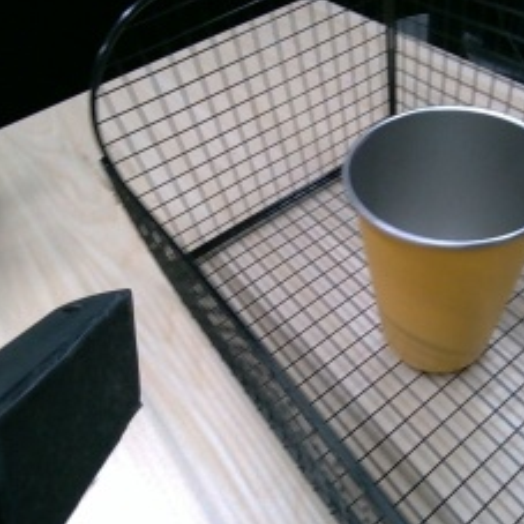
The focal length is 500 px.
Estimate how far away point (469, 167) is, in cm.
24.1
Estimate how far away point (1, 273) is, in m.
0.36
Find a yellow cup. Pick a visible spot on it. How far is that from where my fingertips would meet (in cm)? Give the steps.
Where the fingertips would meet: at (362, 299), depth: about 11.2 cm
Yellow cup: at (453, 171), depth: about 24.6 cm
Ahead = object depth - fingertip depth = 24.6 - 11.2 = 13.4 cm
Right of the fingertips: about 5.5 cm
Down from the fingertips: about -5.4 cm
Total distance = sqrt(ahead^2 + right^2 + down^2) = sqrt(13.4^2 + 5.5^2 + (-5.4)^2) = 15.5 cm
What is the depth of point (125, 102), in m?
0.50
